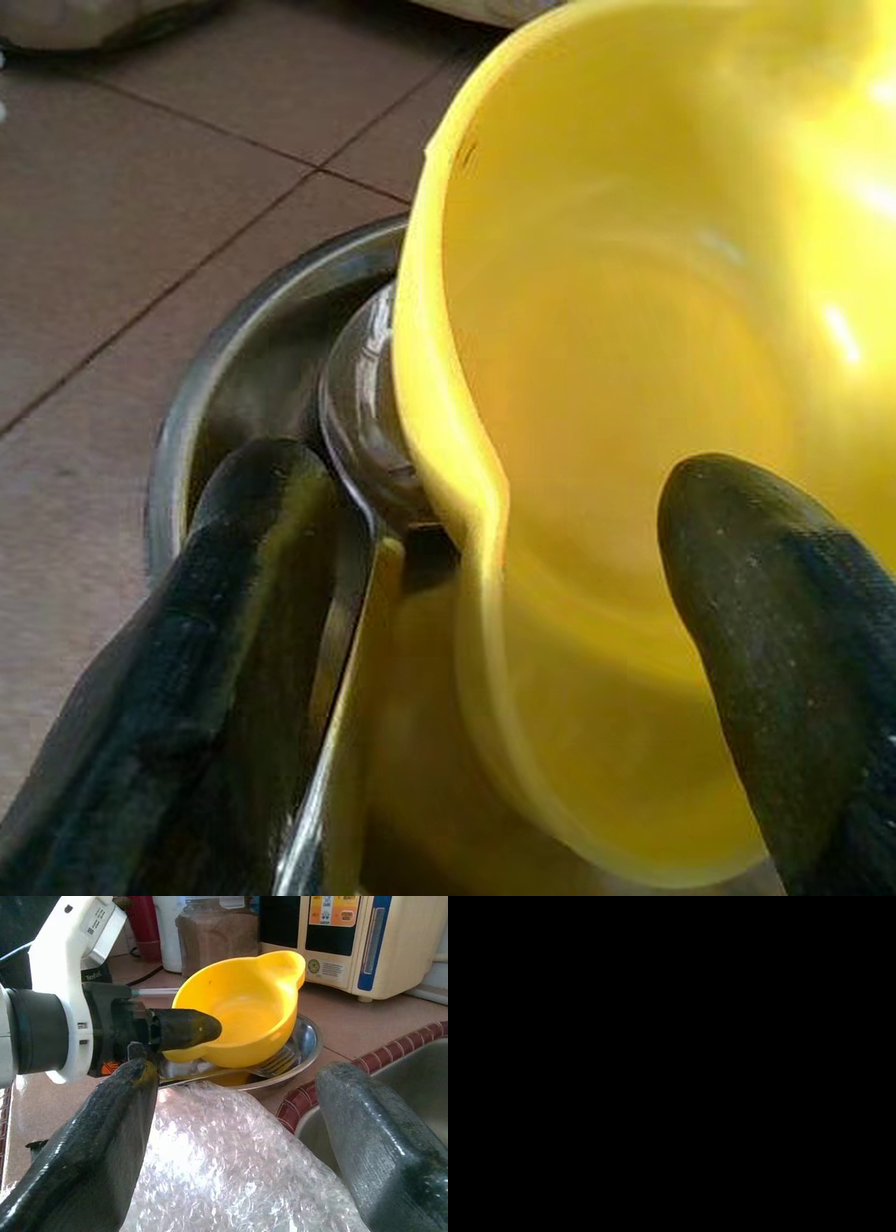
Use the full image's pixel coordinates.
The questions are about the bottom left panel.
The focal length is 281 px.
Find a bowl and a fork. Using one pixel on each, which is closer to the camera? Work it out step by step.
Bowl: pixel (238, 1007), depth ≈ 28.1 cm
Fork: pixel (277, 1062), depth ≈ 24.4 cm
Depths: 24.4 < 28.1
Closer: fork
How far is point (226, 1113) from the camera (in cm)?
15.7
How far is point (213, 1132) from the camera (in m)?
0.148
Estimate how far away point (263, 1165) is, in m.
0.128
